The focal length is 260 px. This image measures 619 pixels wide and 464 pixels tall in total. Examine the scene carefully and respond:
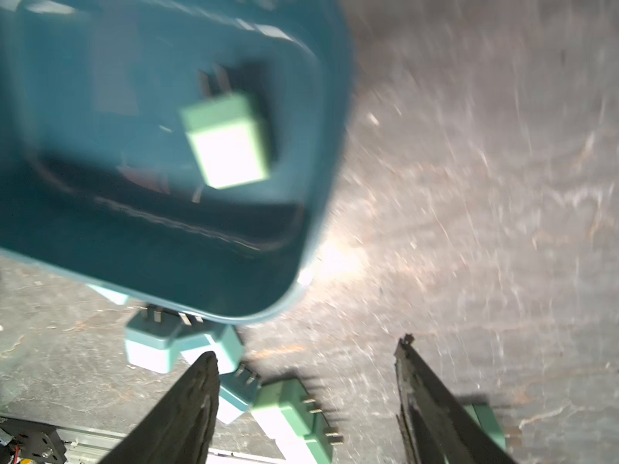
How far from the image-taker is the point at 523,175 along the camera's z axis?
6.39 inches

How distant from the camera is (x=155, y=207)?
20.3 cm

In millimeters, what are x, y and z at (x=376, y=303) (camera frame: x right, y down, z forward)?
(53, 53, 208)

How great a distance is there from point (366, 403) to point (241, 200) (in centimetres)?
21.1

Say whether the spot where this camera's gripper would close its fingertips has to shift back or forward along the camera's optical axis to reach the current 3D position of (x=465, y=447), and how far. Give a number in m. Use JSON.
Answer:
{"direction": "back", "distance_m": 0.032}

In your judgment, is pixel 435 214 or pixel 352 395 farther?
pixel 352 395

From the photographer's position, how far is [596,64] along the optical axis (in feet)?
0.45

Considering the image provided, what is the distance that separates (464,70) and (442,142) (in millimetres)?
36

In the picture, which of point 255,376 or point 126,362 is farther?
point 126,362

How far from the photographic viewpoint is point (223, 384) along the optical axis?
23.4cm

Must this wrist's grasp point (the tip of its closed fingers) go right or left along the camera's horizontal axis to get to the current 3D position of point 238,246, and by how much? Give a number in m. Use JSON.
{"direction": "left", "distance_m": 0.054}

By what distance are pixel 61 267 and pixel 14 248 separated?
36mm

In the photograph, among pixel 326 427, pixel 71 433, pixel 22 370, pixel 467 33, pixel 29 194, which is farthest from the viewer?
pixel 71 433

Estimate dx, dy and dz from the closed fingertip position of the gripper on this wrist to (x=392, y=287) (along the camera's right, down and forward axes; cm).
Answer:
(6.5, -1.0, 10.6)

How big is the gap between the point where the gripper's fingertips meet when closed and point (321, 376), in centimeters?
16.7

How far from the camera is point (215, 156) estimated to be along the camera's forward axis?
157mm

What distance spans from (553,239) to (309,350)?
0.20 m

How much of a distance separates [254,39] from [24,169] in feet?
0.68

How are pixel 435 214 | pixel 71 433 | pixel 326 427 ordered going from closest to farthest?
1. pixel 435 214
2. pixel 326 427
3. pixel 71 433

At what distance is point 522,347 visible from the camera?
0.673 ft

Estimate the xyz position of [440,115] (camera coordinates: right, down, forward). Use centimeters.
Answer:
(7.8, -6.5, 15.6)

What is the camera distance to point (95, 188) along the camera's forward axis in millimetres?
205

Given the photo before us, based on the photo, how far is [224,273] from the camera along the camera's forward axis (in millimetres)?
175

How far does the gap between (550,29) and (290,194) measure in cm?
16.4

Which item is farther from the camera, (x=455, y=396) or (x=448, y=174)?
(x=455, y=396)

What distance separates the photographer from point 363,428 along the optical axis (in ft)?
0.86

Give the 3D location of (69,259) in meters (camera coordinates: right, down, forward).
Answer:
(-0.150, 0.016, 0.159)
